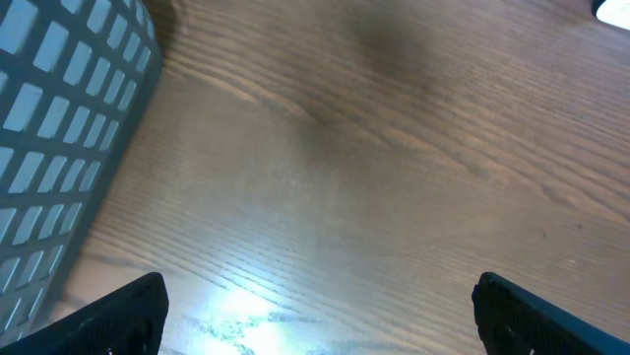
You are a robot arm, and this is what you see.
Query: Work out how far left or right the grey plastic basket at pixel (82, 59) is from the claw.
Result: 14.7 centimeters left
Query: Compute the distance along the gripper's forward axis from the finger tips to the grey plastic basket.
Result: approximately 14.0 centimeters
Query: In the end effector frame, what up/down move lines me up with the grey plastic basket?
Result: 5.2 centimeters up
